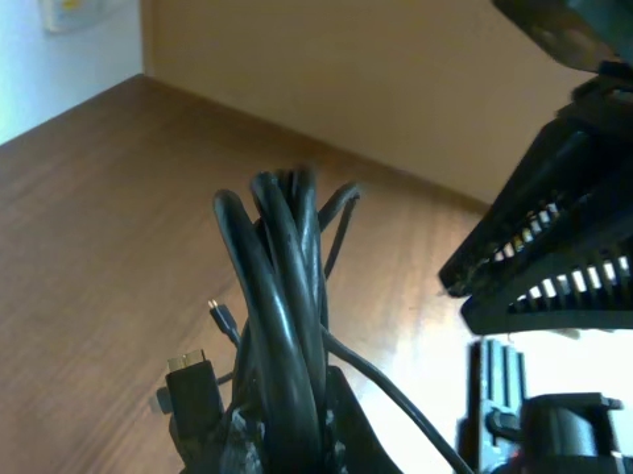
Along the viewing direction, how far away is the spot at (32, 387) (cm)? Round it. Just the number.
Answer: 39
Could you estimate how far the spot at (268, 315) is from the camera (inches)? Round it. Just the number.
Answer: 3
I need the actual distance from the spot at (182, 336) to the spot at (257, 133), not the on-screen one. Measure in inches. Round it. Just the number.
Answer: 18
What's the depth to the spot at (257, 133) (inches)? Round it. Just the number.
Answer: 32
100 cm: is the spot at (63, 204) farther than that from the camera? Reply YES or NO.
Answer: NO
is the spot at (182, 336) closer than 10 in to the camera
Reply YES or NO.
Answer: NO
